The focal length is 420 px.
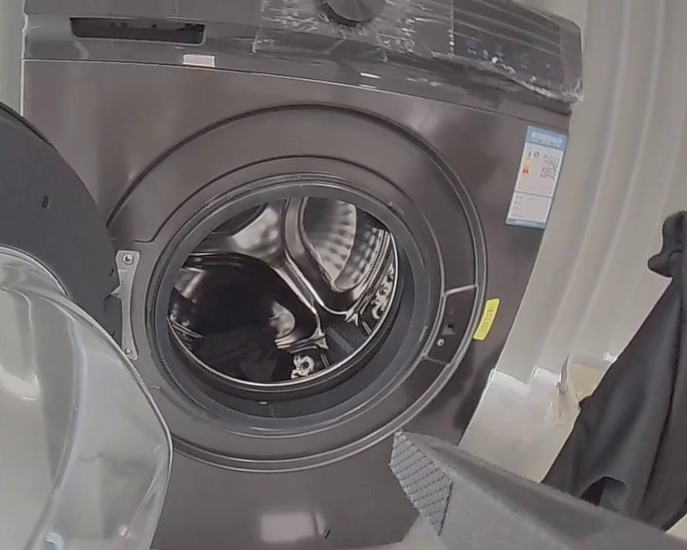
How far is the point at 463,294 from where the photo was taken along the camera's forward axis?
0.53m

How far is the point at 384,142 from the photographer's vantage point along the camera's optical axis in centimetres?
41.9

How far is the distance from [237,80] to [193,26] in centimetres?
6.1

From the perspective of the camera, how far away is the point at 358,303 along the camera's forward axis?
2.788ft

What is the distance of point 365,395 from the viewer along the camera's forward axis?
1.793 feet

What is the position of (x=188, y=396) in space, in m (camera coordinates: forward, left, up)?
(0.476, 0.177, -0.150)

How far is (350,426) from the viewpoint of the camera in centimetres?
56.9

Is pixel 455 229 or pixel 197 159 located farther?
pixel 455 229

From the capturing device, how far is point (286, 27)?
0.33m

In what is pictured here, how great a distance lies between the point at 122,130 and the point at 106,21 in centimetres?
10.0

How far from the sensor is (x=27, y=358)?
0.20 m

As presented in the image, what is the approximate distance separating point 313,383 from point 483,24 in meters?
0.48

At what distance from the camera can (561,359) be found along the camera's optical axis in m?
1.44

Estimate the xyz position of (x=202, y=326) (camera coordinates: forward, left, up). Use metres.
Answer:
(0.772, 0.260, -0.102)

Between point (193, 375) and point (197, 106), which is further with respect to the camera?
point (193, 375)

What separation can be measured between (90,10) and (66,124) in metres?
0.11

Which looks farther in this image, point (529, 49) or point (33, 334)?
point (529, 49)

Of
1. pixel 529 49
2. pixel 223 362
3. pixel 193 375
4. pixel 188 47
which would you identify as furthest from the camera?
pixel 223 362

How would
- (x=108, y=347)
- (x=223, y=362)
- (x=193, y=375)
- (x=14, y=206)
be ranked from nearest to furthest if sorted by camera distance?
1. (x=14, y=206)
2. (x=108, y=347)
3. (x=193, y=375)
4. (x=223, y=362)

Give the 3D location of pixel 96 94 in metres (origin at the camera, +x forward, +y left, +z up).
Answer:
(0.304, 0.208, 0.160)

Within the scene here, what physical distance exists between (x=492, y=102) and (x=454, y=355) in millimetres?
303

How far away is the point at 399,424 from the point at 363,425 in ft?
0.15

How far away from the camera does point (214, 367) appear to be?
65.4 centimetres
